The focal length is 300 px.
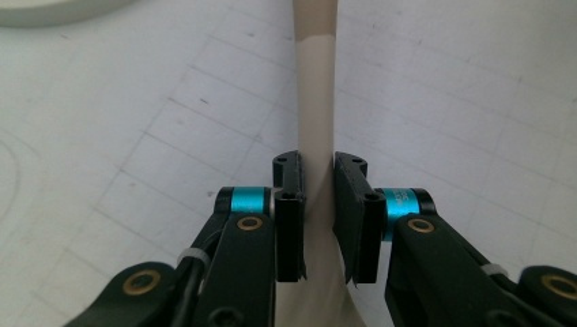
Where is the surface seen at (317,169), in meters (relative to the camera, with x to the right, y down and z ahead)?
(0.009, 0.002, 0.094)

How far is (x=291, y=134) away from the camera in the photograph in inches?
5.26

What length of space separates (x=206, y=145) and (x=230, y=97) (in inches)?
1.01

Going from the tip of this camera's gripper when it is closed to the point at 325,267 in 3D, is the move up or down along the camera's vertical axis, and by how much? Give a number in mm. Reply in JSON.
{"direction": "down", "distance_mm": 25}

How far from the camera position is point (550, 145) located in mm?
126

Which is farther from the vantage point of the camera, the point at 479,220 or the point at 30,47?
the point at 30,47

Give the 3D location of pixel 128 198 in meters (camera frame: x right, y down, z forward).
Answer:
(-0.070, 0.015, 0.129)

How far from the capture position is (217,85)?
14.2 cm

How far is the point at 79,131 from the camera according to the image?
140 millimetres

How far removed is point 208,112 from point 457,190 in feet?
0.377

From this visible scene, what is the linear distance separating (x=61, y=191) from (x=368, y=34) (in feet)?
0.529

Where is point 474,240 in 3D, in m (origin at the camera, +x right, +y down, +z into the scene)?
(0.074, 0.031, 0.117)

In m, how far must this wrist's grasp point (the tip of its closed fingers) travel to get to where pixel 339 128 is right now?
0.033

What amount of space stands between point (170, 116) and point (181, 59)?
31mm

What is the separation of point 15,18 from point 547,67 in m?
0.265

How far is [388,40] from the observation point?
144mm

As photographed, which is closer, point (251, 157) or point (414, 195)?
point (414, 195)

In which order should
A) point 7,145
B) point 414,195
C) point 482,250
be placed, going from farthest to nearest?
point 7,145 → point 482,250 → point 414,195

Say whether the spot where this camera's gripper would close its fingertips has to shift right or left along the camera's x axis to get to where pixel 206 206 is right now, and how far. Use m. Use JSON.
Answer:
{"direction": "left", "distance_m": 0.045}

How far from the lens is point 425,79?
0.138 meters

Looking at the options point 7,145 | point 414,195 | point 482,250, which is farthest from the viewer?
point 7,145

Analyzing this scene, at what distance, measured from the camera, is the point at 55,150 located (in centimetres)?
13.8

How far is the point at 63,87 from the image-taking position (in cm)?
14.7

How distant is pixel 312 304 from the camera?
0.096 m

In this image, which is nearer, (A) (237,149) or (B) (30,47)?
(A) (237,149)

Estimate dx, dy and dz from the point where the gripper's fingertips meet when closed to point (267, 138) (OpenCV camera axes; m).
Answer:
(-0.019, -0.019, 0.020)

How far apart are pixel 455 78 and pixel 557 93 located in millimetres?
44
